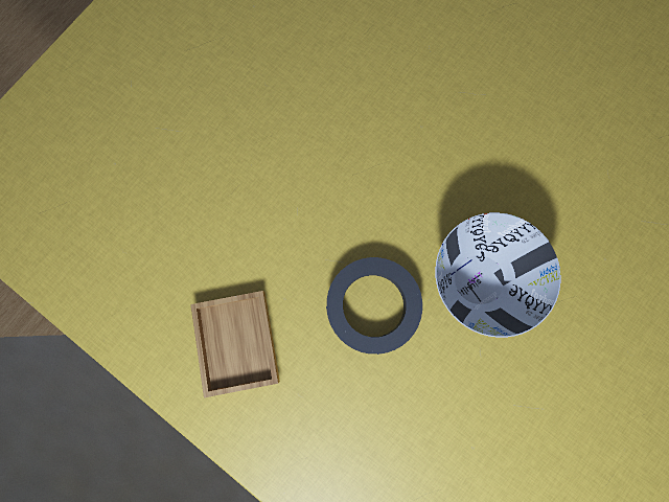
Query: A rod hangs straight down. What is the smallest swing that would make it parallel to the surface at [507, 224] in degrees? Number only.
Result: 22
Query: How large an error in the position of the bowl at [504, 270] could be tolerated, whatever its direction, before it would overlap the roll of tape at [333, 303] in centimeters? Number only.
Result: 2.8
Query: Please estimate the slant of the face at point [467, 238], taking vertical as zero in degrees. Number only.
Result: 32
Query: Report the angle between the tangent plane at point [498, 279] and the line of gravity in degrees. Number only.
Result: 89
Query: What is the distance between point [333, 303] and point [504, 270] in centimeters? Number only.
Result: 21.5
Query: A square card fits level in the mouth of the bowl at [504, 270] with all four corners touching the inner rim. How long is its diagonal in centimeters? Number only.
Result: 13.5
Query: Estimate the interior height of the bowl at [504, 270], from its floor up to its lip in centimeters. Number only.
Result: 6.8
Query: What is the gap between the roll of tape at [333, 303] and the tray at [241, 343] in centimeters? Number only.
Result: 7.2
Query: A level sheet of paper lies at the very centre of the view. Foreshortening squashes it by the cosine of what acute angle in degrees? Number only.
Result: 9
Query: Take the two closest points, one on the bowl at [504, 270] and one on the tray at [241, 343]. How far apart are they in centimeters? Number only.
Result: 20.4
